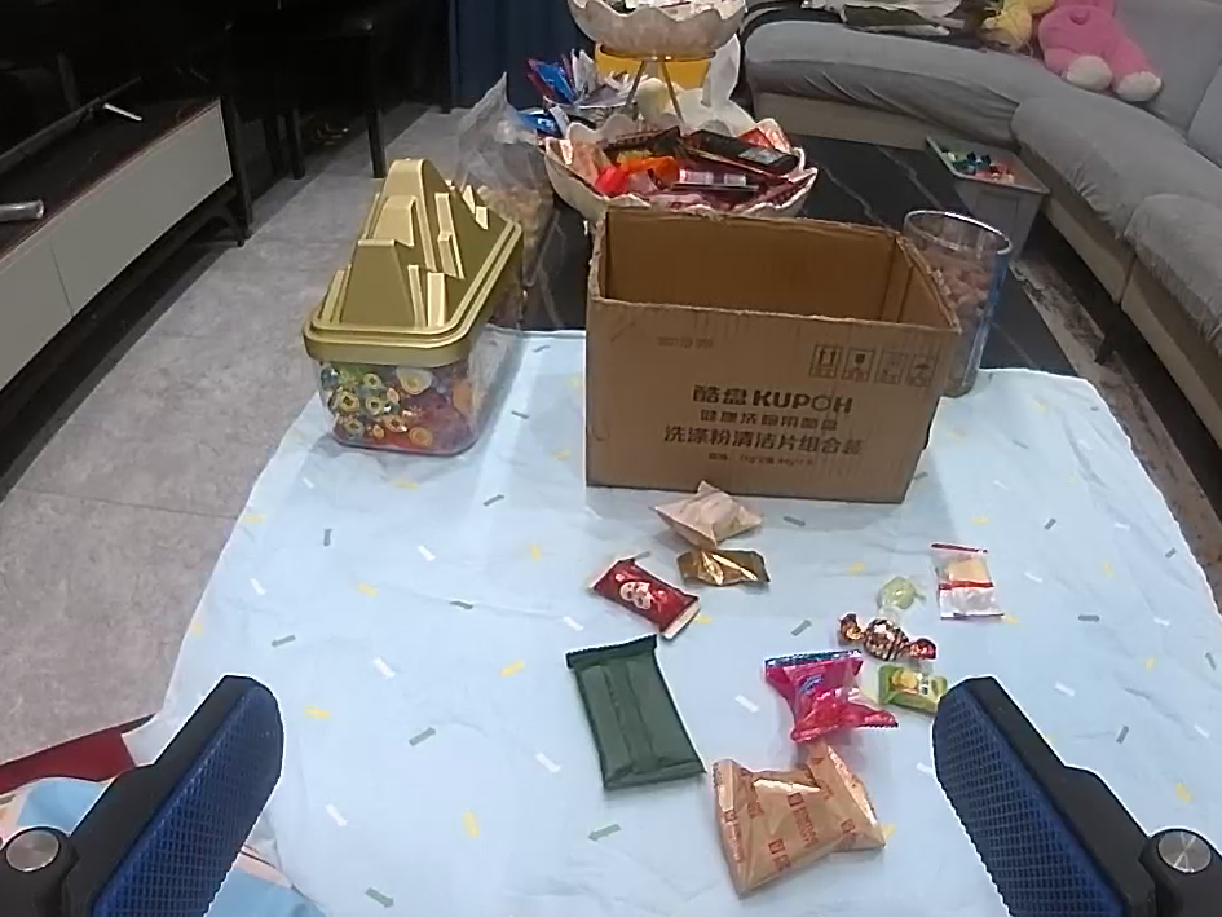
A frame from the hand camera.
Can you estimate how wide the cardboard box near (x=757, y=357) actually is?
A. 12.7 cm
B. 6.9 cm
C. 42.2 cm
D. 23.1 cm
D
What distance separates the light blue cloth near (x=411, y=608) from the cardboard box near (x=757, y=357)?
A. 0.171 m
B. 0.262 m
B
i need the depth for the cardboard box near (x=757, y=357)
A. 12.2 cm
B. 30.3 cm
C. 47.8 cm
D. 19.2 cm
C
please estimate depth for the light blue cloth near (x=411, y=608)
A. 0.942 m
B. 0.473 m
B
